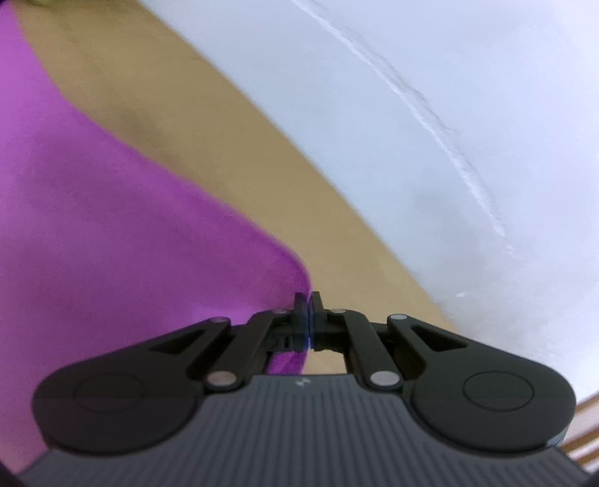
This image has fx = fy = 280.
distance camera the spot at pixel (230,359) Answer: Somewhere near 6.8 cm.
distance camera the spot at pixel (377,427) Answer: Somewhere near 4.3 cm.
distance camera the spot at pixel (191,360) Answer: Somewhere near 6.5 cm.
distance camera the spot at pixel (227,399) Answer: Somewhere near 5.1 cm.
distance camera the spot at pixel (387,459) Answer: Somewhere near 3.6 cm.
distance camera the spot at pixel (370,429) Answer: Somewhere near 4.2 cm.
